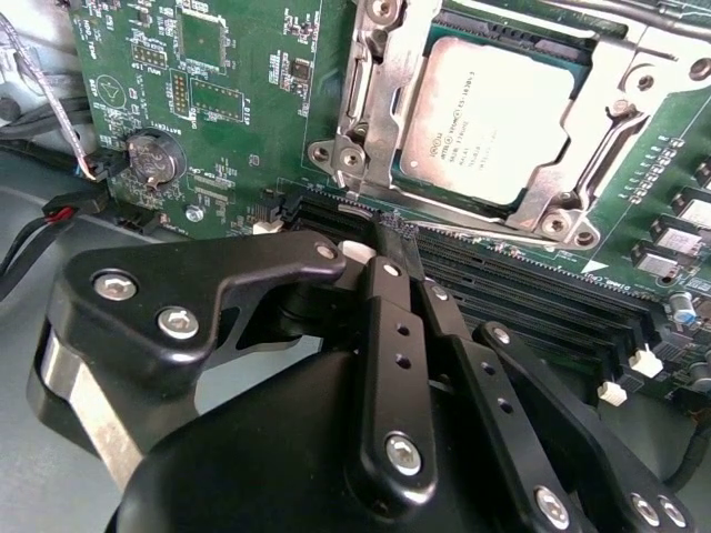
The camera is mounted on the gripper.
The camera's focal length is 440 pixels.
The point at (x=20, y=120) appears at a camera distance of 20 centimetres.
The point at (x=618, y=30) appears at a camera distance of 11 centimetres.
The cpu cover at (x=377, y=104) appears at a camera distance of 13 centimetres.
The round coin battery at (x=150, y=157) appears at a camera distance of 17 centimetres.
